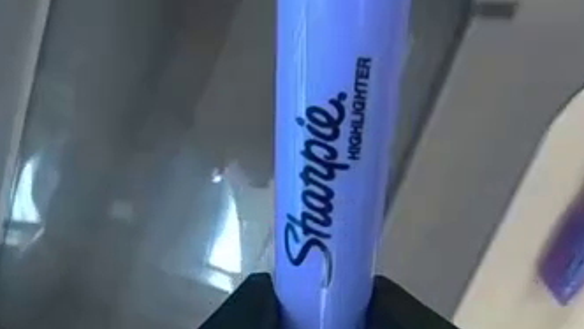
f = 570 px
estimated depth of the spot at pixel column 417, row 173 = 19.0 centimetres.
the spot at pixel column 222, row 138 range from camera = 18.1 centimetres.
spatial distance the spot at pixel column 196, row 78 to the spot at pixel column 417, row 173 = 7.8 centimetres.
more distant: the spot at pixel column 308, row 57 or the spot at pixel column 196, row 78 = The spot at pixel column 196, row 78.
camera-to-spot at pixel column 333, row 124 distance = 7.6 centimetres.
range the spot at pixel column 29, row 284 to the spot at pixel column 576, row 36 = 19.5 centimetres.
